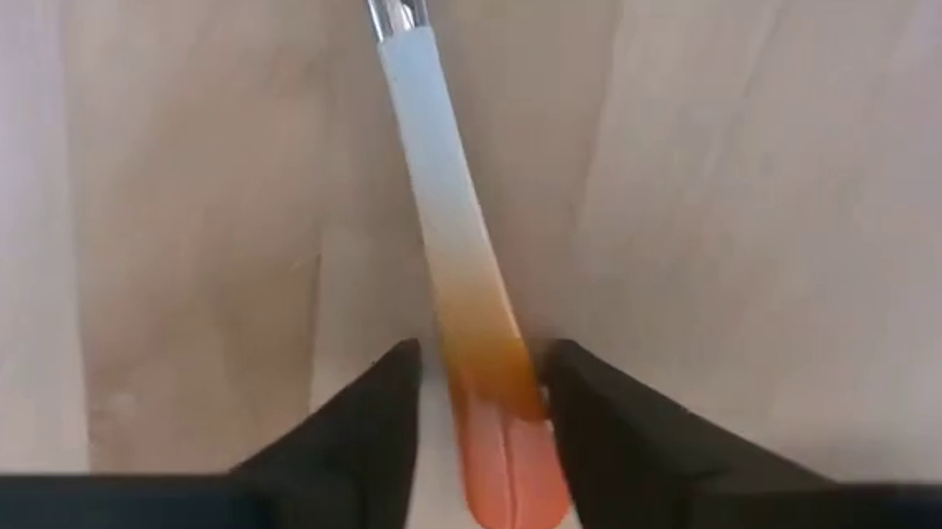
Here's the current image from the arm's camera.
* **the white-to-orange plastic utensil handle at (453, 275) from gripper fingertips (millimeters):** 31
